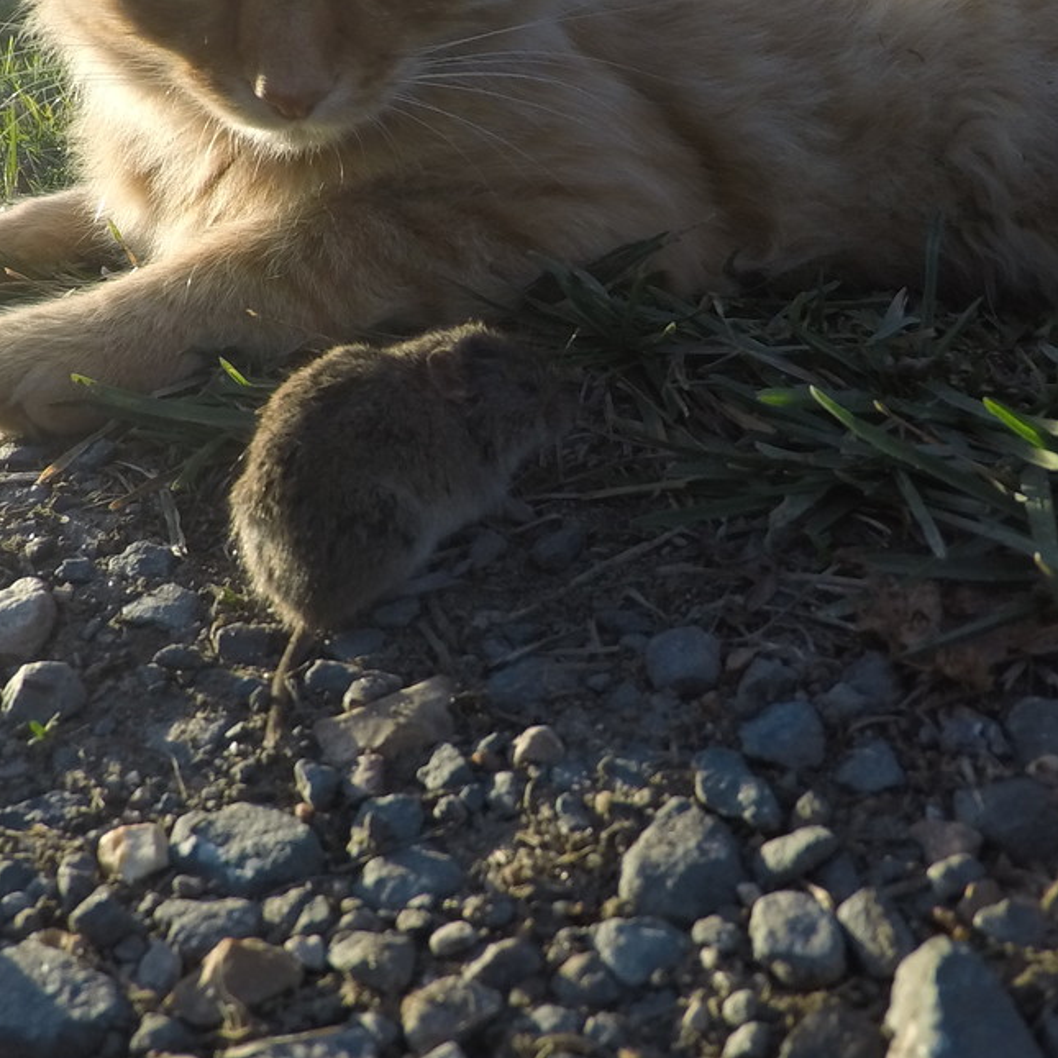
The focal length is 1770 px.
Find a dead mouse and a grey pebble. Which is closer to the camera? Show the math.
Dead mouse: pixel (384, 465), depth ≈ 35.0 cm
Grey pebble: pixel (27, 1007), depth ≈ 27.1 cm
Compare the depths: 27.1 < 35.0
Closer to the camera: grey pebble
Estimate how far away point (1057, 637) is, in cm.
31.4
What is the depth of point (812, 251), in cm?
48.9
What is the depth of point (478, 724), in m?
0.32
